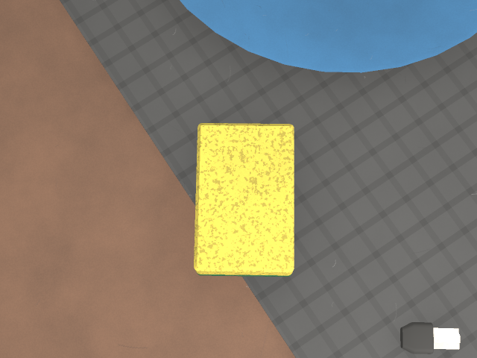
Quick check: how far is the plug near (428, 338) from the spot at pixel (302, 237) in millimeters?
92 millimetres
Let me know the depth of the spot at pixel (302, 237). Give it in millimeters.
479 millimetres
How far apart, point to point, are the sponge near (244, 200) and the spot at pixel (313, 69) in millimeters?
91 millimetres
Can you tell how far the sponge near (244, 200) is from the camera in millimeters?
458 millimetres
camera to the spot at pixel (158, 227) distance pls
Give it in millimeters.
483 millimetres
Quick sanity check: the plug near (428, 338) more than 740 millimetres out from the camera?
no
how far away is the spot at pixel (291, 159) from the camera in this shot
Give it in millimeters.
464 millimetres
